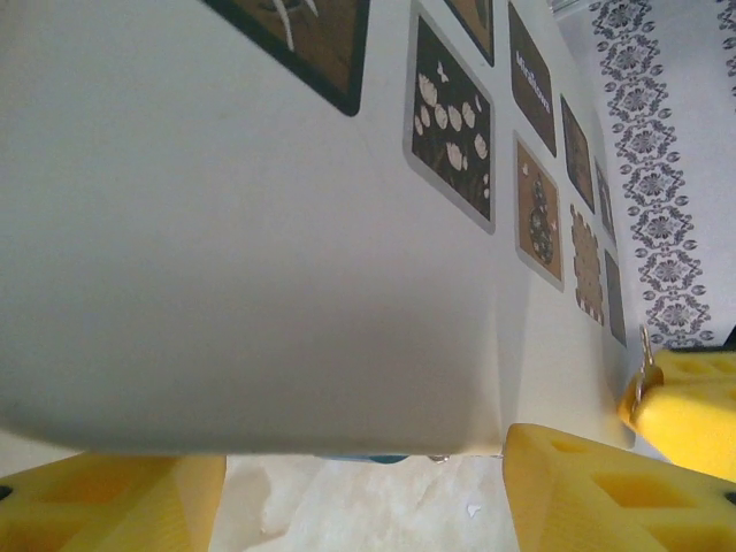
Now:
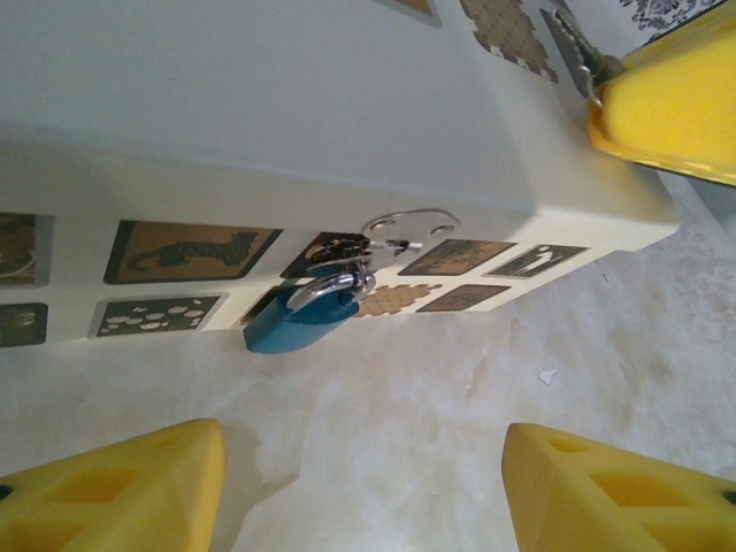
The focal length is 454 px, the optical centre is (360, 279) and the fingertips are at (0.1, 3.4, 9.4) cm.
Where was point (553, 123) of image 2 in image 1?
[591, 372]
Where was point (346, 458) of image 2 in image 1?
[321, 530]
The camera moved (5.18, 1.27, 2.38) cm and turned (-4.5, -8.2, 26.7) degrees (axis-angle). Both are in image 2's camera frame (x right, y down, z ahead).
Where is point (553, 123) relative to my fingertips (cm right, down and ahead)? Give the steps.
Match in image 1: (591, 372)
Lens distortion: small
Corrected for the turn = (591, 372) rotated by (4.5, 8.2, -26.7) degrees = (688, 205)
Disparity in x = 688 − 553 = 135 px
Pixels from centre = 688 − 360 = 328 px
Depth = (focal length × move right − pixels from centre × move ahead) / disparity = (454 × 5.18 − 328 × 2.38) / 135 = (2351.72 − 780.64) / 135 = 1571.08 / 135 = 11.6 cm
Right of the camera = (x − centre x) × depth / focal length = (553 − 360) × 11.6 / 454 = 4.9 cm
Down from the camera = (y − centre y) × depth / focal length = (123 − 279) × 11.6 / 454 = -4.0 cm
From the fingertips = (right, down, depth) − fingertips = (4.9, -4.0, 11.6) − (0.1, 3.4, 9.4) = (4.8, -7.4, 2.2) cm
Between the fingers? no
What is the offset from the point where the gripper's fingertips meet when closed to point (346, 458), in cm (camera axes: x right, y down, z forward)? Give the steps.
Match in image 1: (321, 530)
Lens distortion: small
Corrected for the turn = (321, 530) rotated by (4.5, 8.2, -26.7) degrees = (490, 466)
Disparity in x = 490 − 346 = 144 px
Pixels from centre = 490 − 360 = 130 px
Depth = (focal length × move right − pixels from centre × move ahead) / disparity = (454 × 5.18 − 130 × 2.38) / 144 = (2351.72 − 309.4) / 144 = 2042.32 / 144 = 14.2 cm
Right of the camera = (x − centre x) × depth / focal length = (346 − 360) × 14.2 / 454 = -0.4 cm
Down from the camera = (y − centre y) × depth / focal length = (458 − 279) × 14.2 / 454 = 5.6 cm
From the fingertips = (right, down, depth) − fingertips = (-0.4, 5.6, 14.2) − (0.1, 3.4, 9.4) = (-0.5, 2.2, 4.8) cm
Between the fingers? no
